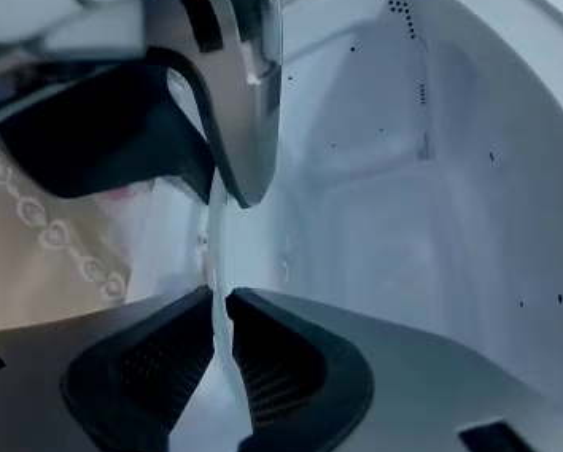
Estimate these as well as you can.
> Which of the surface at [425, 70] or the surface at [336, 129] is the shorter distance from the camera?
The surface at [425, 70]
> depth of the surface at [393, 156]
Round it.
Approximately 32 cm
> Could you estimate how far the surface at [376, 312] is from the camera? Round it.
Approximately 31 cm
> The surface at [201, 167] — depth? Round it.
Approximately 13 cm
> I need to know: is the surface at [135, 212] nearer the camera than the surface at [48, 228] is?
No
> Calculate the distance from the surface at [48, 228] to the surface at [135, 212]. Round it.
Approximately 6 cm
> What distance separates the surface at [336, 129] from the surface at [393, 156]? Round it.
Approximately 9 cm
